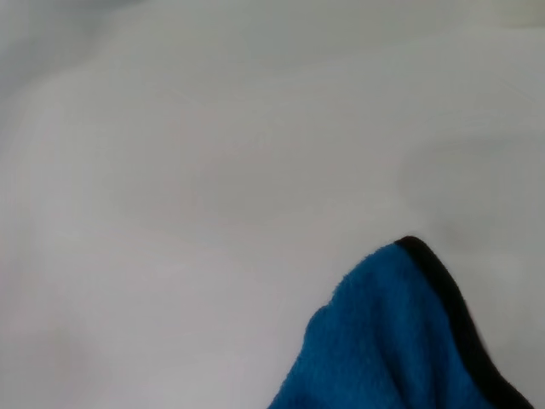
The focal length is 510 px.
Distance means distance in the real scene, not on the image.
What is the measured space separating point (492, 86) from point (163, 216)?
17.6 cm

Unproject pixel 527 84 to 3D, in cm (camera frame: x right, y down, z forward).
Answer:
(12.3, -6.0, 25.7)

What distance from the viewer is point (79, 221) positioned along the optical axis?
10.29 inches

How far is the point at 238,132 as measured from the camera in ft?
0.899

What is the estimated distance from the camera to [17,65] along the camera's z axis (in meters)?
0.336

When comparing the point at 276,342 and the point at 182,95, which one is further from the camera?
the point at 182,95

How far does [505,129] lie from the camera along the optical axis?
246 millimetres

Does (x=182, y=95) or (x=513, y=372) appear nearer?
(x=513, y=372)

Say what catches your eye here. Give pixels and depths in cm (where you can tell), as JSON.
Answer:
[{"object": "blue rag", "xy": [399, 340]}, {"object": "bare table", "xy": [212, 170], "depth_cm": 26.4}]

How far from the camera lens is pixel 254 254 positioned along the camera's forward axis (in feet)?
0.770

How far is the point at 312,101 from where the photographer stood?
0.276m

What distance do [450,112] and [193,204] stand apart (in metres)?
0.135

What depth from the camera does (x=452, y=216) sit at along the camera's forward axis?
8.97 inches

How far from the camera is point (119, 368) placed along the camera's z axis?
0.217 metres

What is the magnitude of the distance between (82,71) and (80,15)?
0.056 metres

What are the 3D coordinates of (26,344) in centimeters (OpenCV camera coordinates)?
(-11.1, 6.1, 23.0)

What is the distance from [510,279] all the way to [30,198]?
236 millimetres

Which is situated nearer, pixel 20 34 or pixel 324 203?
pixel 324 203
